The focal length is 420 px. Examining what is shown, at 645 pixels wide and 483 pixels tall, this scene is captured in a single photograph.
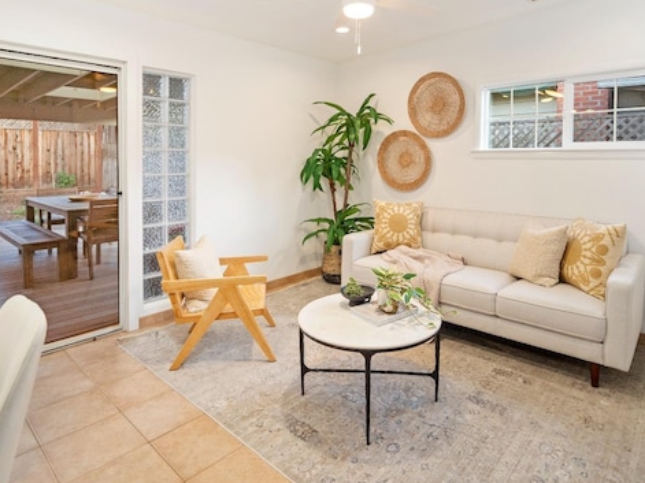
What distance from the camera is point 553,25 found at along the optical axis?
10.3ft

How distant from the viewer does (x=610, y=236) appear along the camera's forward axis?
8.61 ft

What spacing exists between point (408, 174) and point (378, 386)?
95.5 inches

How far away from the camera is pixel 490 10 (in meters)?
3.18

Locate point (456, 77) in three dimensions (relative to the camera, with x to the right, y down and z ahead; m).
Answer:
(1.28, -1.57, 3.82)

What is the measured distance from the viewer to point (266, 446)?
210 centimetres

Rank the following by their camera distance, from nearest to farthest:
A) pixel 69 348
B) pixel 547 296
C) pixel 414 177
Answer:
pixel 547 296, pixel 69 348, pixel 414 177

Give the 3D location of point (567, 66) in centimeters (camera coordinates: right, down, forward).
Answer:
(196, -140, 312)

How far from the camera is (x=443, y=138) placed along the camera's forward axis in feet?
13.1

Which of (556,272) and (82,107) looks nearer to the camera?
(556,272)

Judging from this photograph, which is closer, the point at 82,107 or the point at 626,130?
the point at 626,130

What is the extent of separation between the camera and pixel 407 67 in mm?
4214

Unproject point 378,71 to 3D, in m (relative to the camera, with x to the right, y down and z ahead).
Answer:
(0.63, -1.88, 4.51)

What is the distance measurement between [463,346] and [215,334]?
6.32 feet

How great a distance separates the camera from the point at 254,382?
2.69 meters

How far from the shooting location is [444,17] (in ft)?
11.0

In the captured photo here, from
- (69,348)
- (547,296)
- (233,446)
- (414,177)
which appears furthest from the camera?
(414,177)

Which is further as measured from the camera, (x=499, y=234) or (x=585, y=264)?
(x=499, y=234)

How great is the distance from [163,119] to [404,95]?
2361mm

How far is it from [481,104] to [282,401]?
3008 mm

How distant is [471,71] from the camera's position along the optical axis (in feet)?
12.1

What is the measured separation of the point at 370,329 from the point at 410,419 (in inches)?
20.8

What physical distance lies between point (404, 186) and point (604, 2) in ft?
7.48
